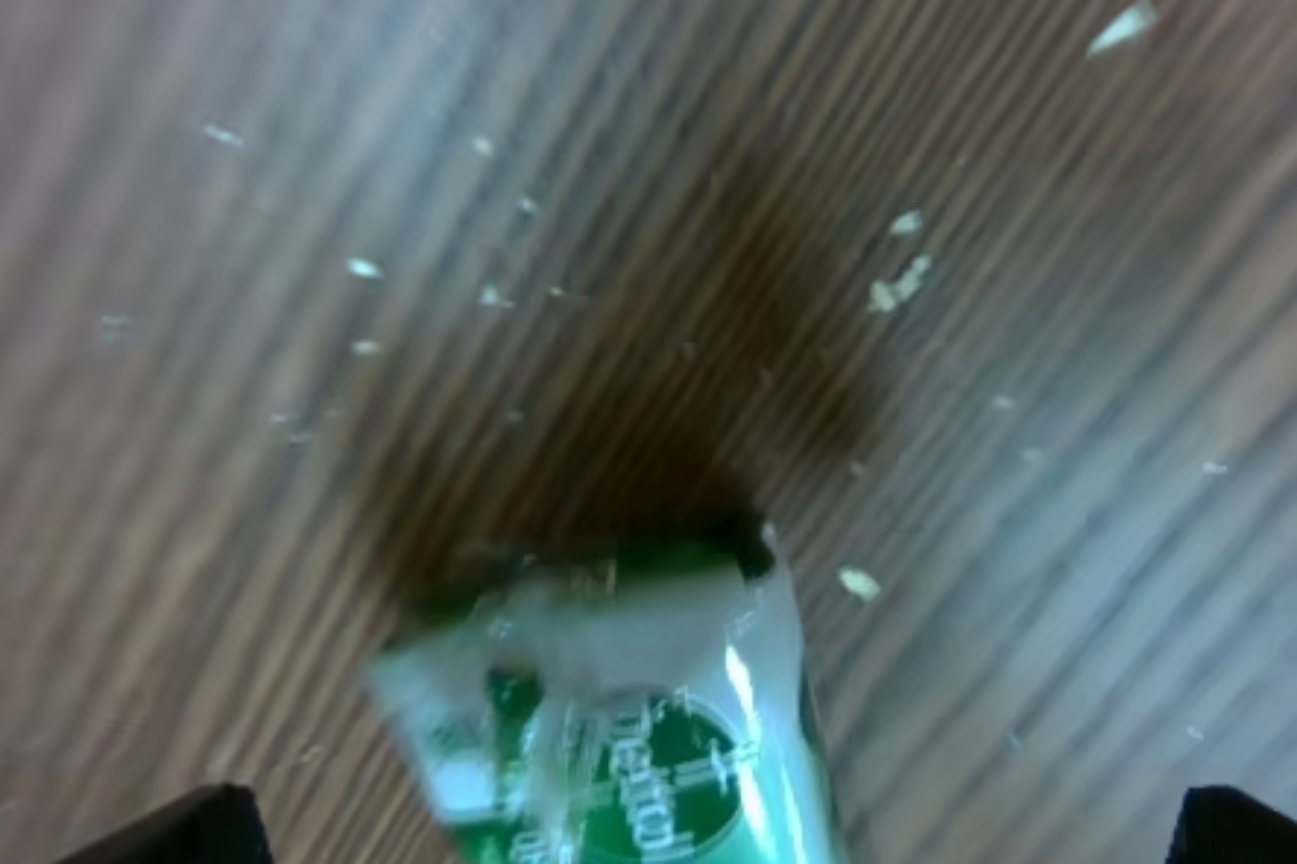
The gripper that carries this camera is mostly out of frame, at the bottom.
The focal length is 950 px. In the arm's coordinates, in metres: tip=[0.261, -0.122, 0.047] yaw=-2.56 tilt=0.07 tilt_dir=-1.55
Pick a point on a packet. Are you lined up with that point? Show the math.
Packet: pixel (589, 689)
Spot straight below the gripper: (694, 690)
Gap right in the image ≈ -0.013 m
Gap up in the image ≈ 0.000 m
Image right, in the arm's axes = (cos(yaw), sin(yaw)) = (cos(-2.56), sin(-2.56)) = (-0.836, -0.549)
Image up, in the arm's axes = (-sin(yaw), cos(yaw)) = (0.549, -0.836)
Move = gap right × image right + gap up × image up = -0.013 × (-0.836, -0.549) + 0.000 × (0.549, -0.836) = (0.011, 0.007) m
New position = tip + move = (0.261, -0.122) + (0.011, 0.007) = (0.272, -0.115) m
Length of the move = √(0.011² + 0.007²) = 0.013 m
Lined up (within 0.02 m)? 0.013 < 0.02, so yes
